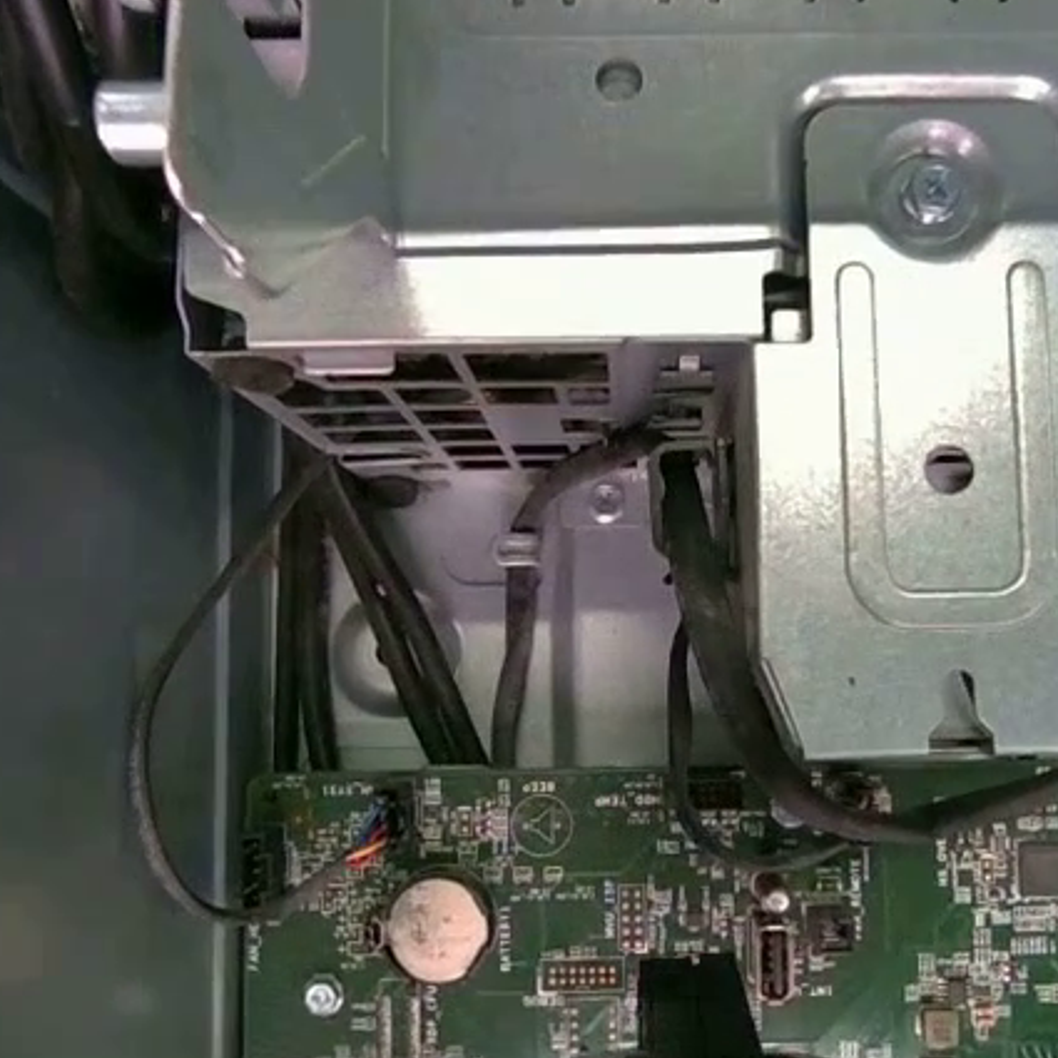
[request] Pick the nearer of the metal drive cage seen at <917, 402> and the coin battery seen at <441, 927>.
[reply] The metal drive cage
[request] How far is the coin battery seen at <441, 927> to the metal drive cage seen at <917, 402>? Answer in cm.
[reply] 13 cm
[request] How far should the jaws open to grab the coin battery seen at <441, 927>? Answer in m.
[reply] 0.02 m
